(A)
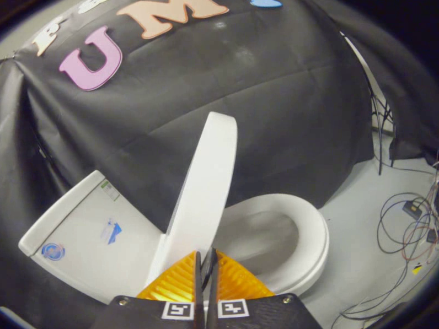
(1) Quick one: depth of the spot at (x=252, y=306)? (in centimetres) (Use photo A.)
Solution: 5.6cm
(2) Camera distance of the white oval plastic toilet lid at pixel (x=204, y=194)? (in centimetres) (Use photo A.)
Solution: 13.2cm
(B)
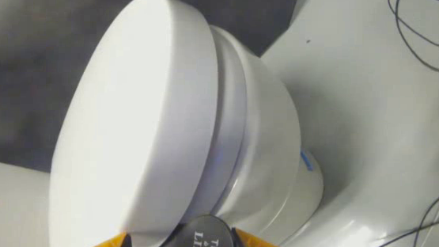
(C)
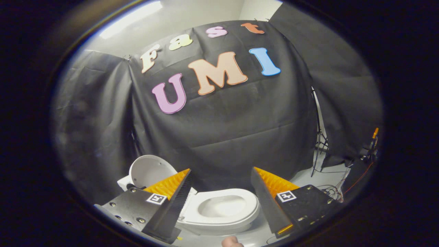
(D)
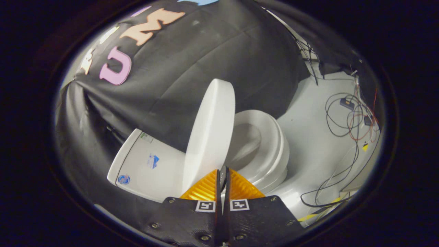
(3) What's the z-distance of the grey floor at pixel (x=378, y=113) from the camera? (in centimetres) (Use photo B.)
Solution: 41.7cm
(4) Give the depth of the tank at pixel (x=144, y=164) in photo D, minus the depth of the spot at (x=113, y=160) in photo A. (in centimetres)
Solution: -35.5cm
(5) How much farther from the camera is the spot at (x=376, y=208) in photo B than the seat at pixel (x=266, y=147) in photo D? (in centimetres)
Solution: 7.3cm
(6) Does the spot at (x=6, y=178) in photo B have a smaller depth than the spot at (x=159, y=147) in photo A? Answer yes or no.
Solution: Yes
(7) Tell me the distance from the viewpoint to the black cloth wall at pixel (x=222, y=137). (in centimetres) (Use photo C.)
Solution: 77.1cm
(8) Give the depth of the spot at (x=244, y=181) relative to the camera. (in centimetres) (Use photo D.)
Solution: 10.5cm
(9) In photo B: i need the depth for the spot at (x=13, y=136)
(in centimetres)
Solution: 60.6cm
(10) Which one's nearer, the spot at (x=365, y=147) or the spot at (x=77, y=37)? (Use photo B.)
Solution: The spot at (x=365, y=147)
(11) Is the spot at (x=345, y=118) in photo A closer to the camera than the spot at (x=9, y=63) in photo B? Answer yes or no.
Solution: No
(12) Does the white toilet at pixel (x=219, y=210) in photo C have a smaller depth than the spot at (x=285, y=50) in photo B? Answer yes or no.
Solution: Yes
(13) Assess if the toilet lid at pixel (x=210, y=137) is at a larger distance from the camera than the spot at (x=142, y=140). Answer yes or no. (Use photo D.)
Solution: No
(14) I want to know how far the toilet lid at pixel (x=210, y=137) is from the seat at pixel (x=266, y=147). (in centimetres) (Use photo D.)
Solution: 18.8cm
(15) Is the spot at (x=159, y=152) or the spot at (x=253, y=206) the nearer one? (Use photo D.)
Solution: The spot at (x=253, y=206)
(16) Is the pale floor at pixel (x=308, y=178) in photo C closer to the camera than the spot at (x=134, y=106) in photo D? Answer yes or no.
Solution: No
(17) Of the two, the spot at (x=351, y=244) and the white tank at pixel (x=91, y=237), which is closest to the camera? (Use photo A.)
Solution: The white tank at pixel (x=91, y=237)
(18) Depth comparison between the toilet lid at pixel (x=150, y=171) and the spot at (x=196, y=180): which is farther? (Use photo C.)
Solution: The spot at (x=196, y=180)
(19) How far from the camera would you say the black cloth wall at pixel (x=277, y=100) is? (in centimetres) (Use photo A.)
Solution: 57.6cm
